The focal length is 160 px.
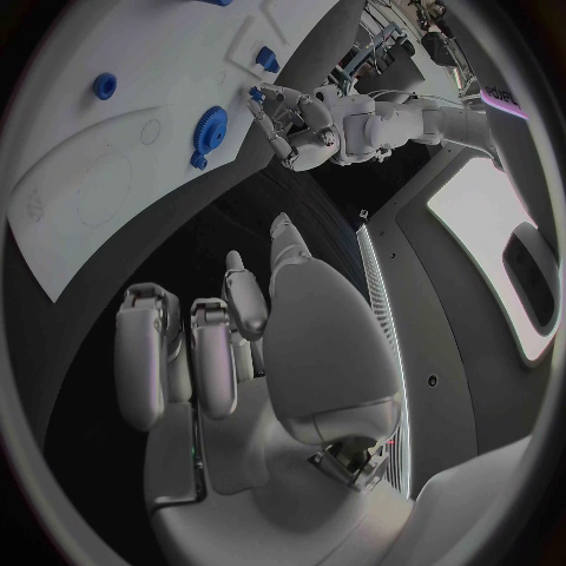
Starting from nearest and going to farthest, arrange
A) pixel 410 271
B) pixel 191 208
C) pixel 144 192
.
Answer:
pixel 144 192
pixel 191 208
pixel 410 271

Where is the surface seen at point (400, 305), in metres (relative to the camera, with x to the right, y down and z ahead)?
(1.525, 0.239, 1.651)

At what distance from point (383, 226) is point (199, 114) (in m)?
3.101

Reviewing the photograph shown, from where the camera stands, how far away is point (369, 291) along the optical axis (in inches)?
85.41

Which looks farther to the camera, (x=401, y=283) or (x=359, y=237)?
(x=359, y=237)

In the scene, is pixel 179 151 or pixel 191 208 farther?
pixel 191 208

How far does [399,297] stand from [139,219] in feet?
7.698

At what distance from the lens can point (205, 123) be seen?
0.486 feet

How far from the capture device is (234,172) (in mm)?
412

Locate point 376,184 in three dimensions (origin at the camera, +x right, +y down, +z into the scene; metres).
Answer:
(1.814, -1.453, 2.416)

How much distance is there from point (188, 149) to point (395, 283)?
2.408 metres

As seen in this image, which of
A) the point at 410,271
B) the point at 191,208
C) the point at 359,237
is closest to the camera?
the point at 191,208

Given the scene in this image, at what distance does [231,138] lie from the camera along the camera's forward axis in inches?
9.91

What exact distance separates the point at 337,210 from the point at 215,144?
2.893m

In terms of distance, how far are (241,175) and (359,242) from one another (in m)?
2.953

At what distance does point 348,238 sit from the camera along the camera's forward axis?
2.416m

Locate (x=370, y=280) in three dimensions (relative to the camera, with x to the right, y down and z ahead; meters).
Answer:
(1.427, -0.027, 2.232)

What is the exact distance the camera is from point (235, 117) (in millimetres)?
208

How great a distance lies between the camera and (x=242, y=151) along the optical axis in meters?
0.366

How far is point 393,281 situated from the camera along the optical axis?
1889 mm

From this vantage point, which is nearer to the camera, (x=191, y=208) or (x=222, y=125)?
(x=222, y=125)

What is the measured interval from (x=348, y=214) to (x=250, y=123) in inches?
120.02

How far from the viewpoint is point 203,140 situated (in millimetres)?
166
